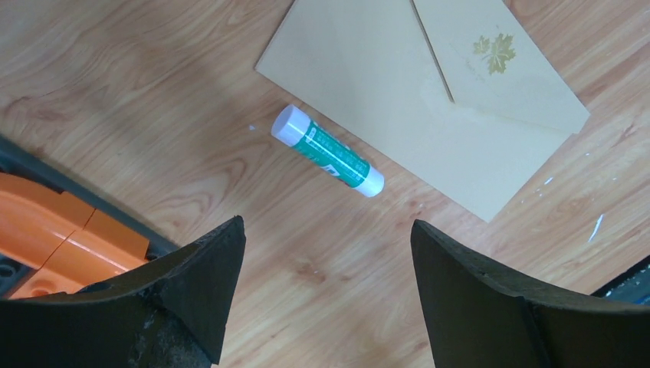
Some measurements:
Q1. After a 3 inches push forward along its pointing axis, is the end effector still shy of the glue stick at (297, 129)? Reply YES or NO.
A1. NO.

Q2. Looking at the image, how far left or right of the fingertips is the envelope at (348, 57), in inches?
A2. Should be 0.4 inches to the right.

Q3. gripper has to go right for the glue stick? Reply YES or NO.
A3. NO.

Q4. How far forward, along the gripper's axis, is the envelope at (348, 57) from the tips of the jaws, in inches?
A4. That'd be 3.4 inches.

